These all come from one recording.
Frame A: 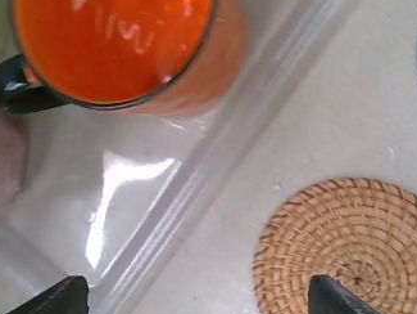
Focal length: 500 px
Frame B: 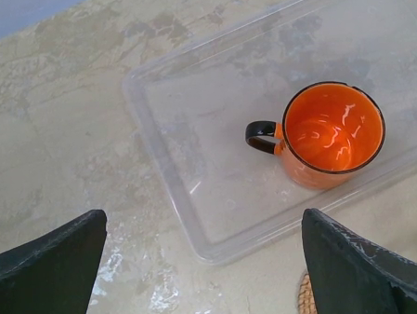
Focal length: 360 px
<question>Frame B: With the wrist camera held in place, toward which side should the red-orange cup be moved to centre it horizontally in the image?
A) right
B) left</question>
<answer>B</answer>
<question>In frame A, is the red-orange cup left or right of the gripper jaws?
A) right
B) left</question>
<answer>B</answer>
